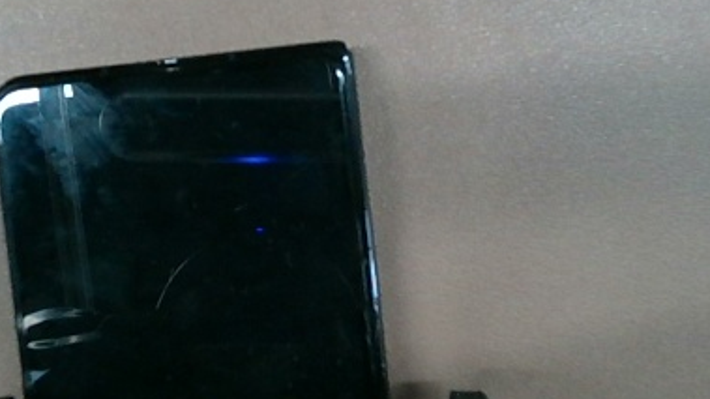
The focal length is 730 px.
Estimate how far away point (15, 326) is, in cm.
14.0
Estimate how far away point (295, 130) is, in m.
0.14
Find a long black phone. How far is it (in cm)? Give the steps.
Pixel: (197, 315)
Edge pixels: (20, 346), (379, 306)
Size in the image = √((379 − 20)² + (346 − 306)²) = 361 px
Actual size ≈ 6.9 cm
Distance from the camera = focal length × actual size ÷ size in the image = 730 × 6.9 ÷ 361 = 14.0 cm
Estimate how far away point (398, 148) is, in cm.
14.8
